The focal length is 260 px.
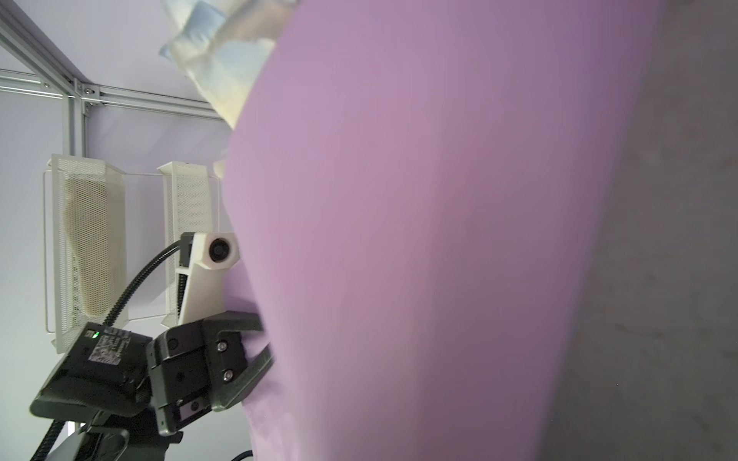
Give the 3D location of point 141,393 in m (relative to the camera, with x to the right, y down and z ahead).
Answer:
(-0.194, 0.139, 0.225)

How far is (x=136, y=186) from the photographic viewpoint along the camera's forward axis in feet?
1.987

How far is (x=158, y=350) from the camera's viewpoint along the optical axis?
201 millimetres

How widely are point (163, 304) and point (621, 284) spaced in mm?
802

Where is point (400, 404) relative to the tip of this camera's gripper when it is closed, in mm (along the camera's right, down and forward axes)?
(9, -13, -37)

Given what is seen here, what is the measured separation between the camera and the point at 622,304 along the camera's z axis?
0.061 metres

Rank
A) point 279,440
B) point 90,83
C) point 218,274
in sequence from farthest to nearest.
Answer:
point 90,83 → point 218,274 → point 279,440

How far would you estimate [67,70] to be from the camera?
20.22 inches

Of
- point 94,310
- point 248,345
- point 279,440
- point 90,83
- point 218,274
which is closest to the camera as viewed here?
point 279,440

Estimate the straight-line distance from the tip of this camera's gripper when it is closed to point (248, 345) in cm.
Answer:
16.4

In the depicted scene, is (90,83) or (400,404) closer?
(400,404)

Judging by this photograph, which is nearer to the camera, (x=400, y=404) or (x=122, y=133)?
(x=400, y=404)

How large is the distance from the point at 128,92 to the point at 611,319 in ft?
2.827

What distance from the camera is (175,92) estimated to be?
61.2cm

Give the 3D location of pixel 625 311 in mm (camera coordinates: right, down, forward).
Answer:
(61, 20, 61)

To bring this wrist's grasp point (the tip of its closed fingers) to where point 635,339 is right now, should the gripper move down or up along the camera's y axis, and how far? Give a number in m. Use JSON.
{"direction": "up", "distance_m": 0.025}

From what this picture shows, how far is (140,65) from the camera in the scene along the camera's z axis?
0.513 metres

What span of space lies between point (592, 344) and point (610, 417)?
0.052 feet

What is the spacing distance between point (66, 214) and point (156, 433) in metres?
0.431

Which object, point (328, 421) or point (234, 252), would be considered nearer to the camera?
point (328, 421)

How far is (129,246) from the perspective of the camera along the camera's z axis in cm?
59.9

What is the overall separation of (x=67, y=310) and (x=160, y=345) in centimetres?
44.2

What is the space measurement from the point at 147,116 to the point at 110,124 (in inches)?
2.88

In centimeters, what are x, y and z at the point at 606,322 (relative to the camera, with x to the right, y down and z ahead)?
(6.0, 2.3, 6.4)

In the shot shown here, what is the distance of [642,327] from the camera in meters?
0.058

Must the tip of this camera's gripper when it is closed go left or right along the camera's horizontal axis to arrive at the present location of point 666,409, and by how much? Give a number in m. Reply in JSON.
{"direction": "right", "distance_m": 0.066}

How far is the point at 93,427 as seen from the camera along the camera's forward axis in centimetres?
22.0
